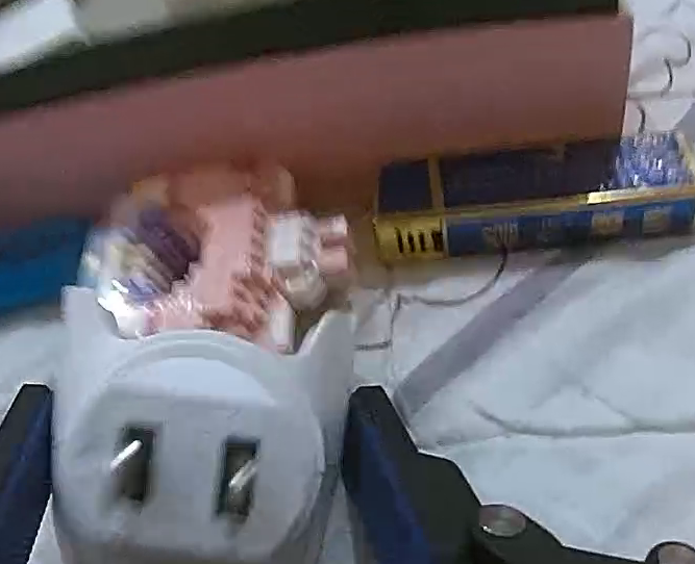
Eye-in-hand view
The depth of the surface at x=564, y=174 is 5.3 inches.
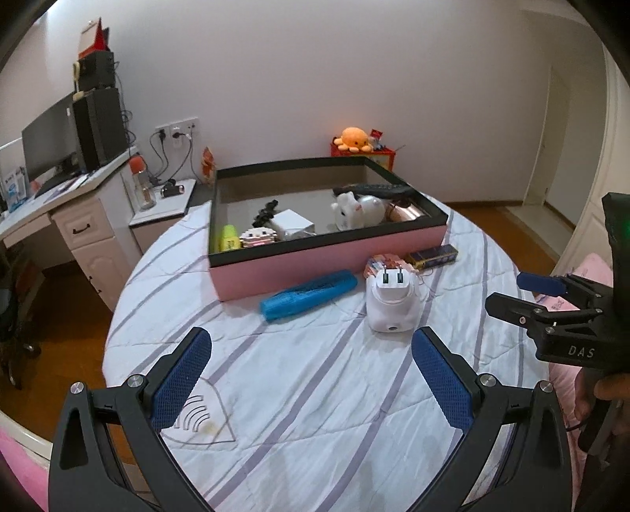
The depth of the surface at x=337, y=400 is 6.3 inches.
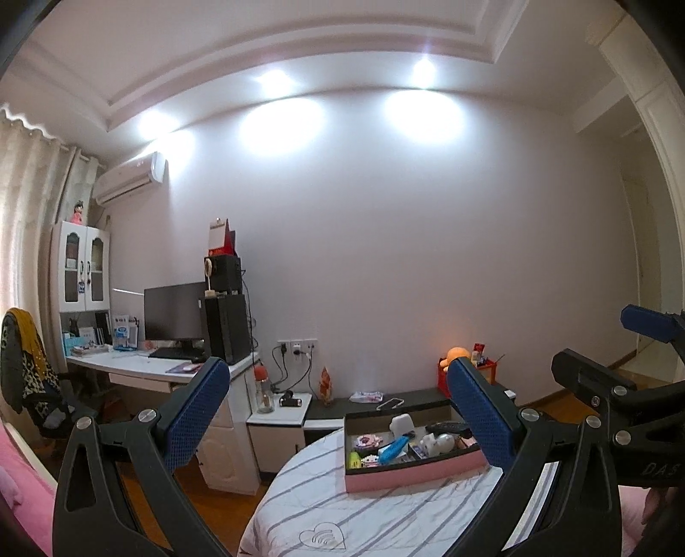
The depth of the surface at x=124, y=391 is 64.1 inches.
